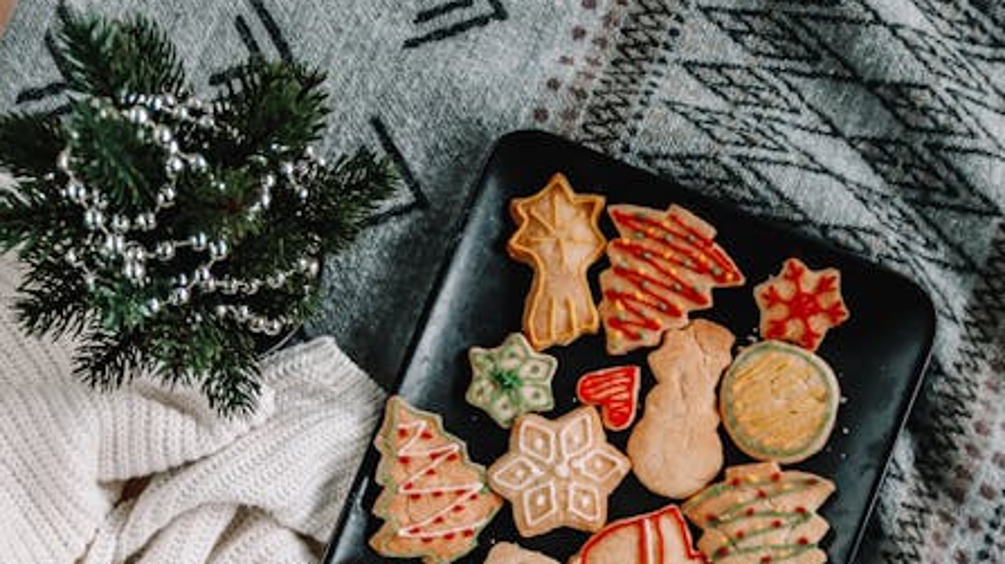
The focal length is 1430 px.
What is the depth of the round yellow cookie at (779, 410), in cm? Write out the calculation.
Opposite edges: (779, 342), (779, 464)
Actual size ≈ 7.3 cm
Size in the image = 464 - 342 = 122 px
Distance = focal length · actual size / size in the image = 1430 · 7.3 / 122 = 85.6 cm
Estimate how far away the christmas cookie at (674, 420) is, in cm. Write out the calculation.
Opposite edges: (692, 319), (675, 499)
Actual size ≈ 10.9 cm
Size in the image = √((692 - 675)² + (499 - 319)²) = 181 px
Distance = focal length · actual size / size in the image = 1430 · 10.9 / 181 = 86.1 cm
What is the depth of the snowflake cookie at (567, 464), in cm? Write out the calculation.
Opposite edges: (487, 472), (629, 472)
Actual size ≈ 8.6 cm
Size in the image = 629 - 487 = 142 px
Distance = focal length · actual size / size in the image = 1430 · 8.6 / 142 = 86.6 cm
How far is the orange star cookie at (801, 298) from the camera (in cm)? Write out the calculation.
Opposite edges: (756, 304), (846, 304)
Actual size ≈ 5.4 cm
Size in the image = 846 - 756 = 90 px
Distance = focal length · actual size / size in the image = 1430 · 5.4 / 90 = 85.8 cm
